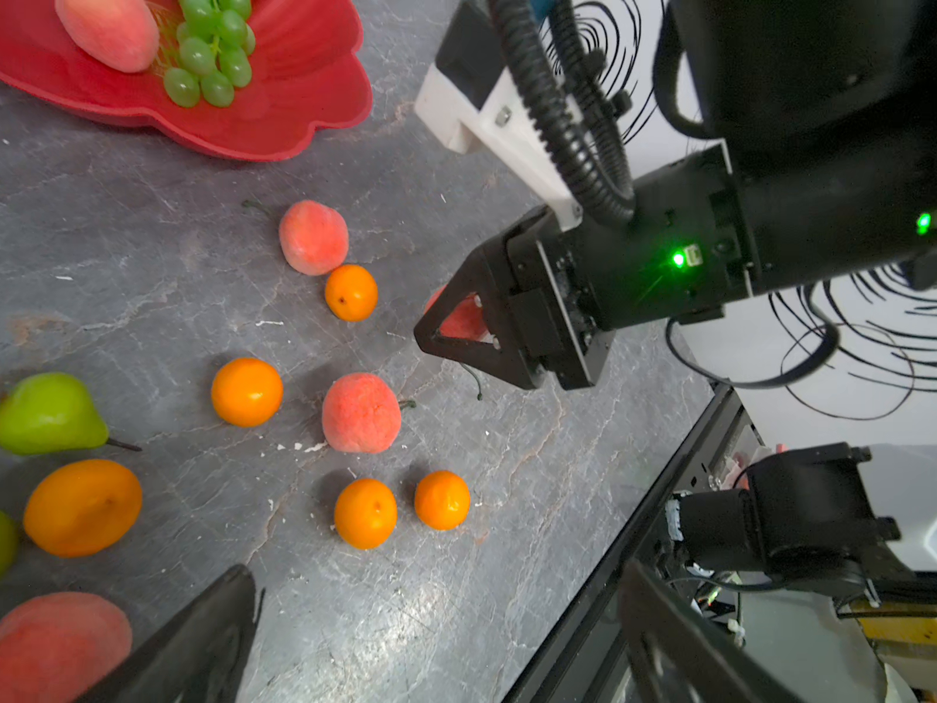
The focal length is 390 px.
**Question:** Grasp planning: width of the peach @ 312,225? Tell me briefly.
**Answer:** 3.9 centimetres

